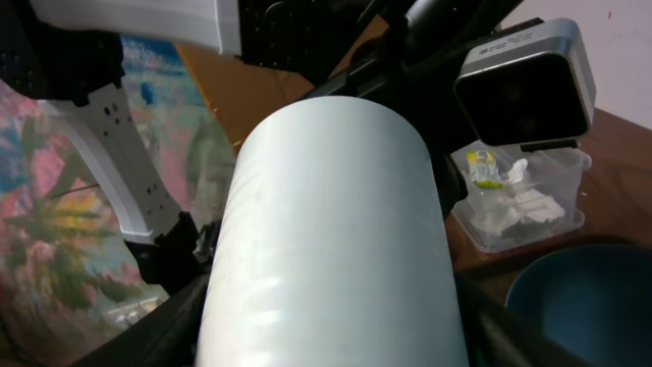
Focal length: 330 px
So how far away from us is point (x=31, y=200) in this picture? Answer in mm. 1088 mm
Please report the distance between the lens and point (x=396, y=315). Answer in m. 0.065 m
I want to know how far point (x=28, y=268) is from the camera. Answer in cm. 118.7 cm
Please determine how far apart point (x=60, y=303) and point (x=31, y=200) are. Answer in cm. 44.3 cm
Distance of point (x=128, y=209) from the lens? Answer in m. 0.394 m
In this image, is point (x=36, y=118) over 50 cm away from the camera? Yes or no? yes
